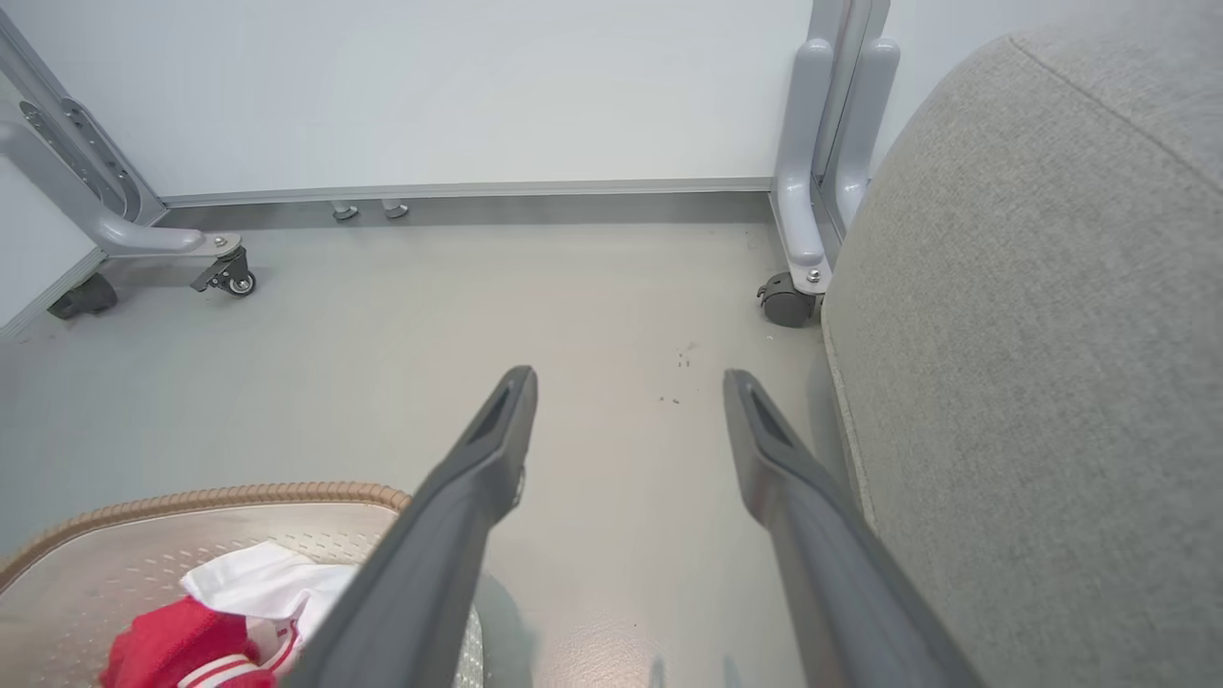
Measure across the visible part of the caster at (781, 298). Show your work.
Physical span ≈ 6.0 cm
Edges: (764, 285), (807, 319)
Span in pixels = sqrt((807 - 764)^2 + (319 - 285)^2) = 55 px
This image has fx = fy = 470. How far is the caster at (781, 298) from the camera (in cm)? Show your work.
Distance from the camera = focal length * physical span / span in pixels = 470 * 6.0 / 55 = 51.3 cm
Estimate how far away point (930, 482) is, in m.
0.213
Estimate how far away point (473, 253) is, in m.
0.671
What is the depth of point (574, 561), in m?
0.381
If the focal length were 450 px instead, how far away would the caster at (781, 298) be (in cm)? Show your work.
Distance from the camera = focal length * physical span / span in pixels = 450 * 6.0 / 55 = 49.1 cm
